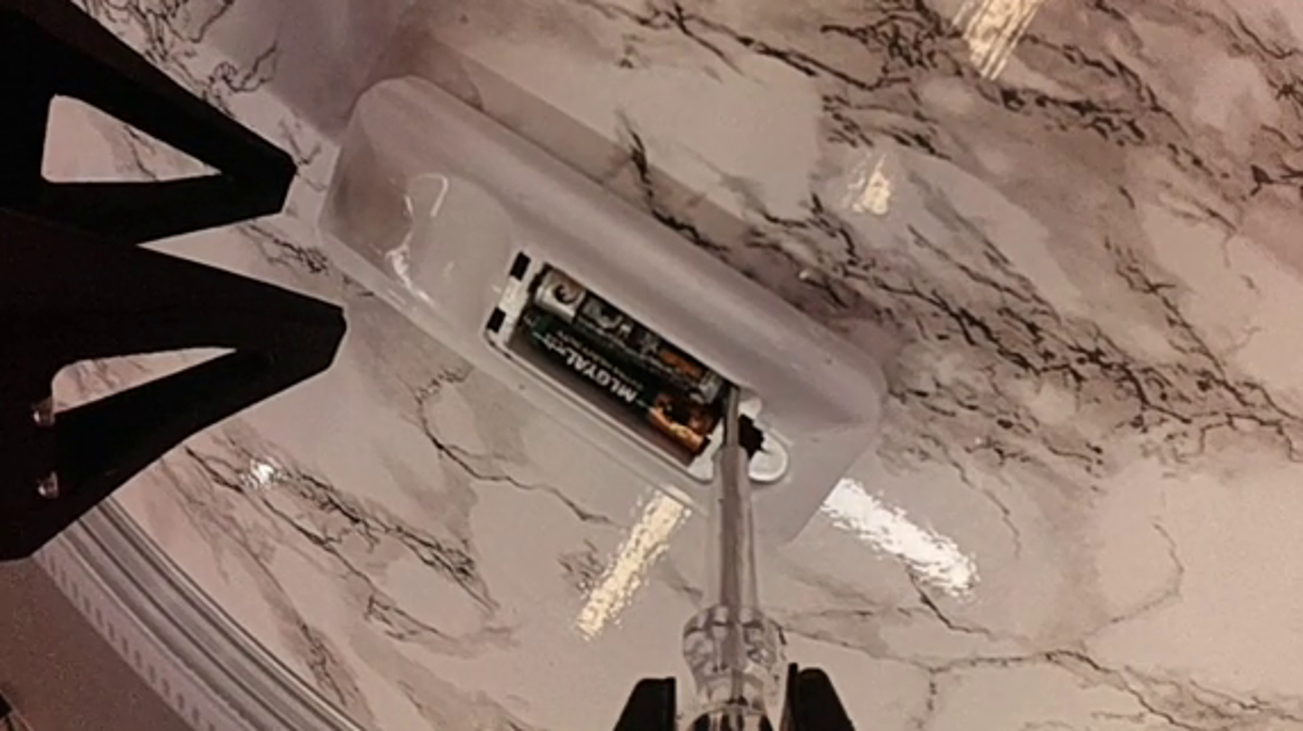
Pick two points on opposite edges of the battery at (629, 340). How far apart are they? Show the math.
Real size ≈ 4.1 cm
Endpoints: (539, 282), (717, 397)
Apparent size = √((717 - 539)² + (397 - 282)²) = 212 px
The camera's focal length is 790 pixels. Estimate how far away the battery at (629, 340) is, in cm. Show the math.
Depth = focal length · real size / apparent size = 790 · 4.1 / 212 = 15.3 cm
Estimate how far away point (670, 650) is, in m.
0.199
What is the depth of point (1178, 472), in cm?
14.9
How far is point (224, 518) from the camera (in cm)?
24.1
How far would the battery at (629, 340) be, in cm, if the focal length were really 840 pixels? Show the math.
Depth = focal length · real size / apparent size = 840 · 4.1 / 212 = 16.2 cm
